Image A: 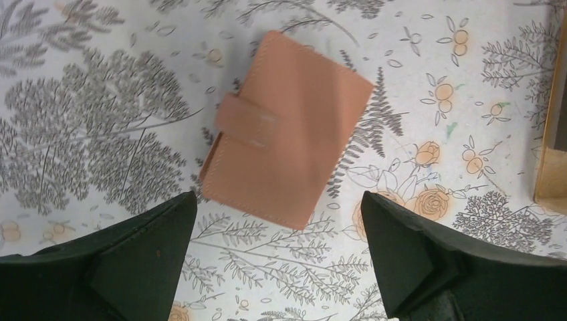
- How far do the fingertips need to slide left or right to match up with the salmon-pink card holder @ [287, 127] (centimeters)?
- Right 0.4 centimetres
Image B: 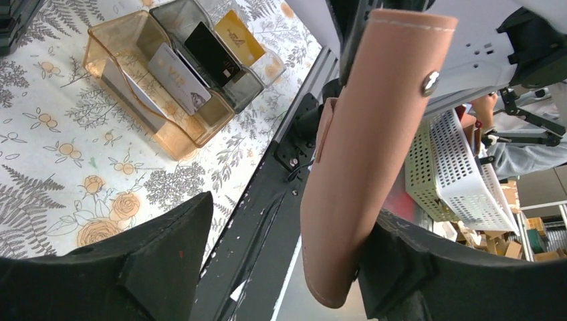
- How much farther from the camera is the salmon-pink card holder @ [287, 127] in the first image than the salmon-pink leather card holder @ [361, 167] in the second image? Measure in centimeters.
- 8.5 centimetres
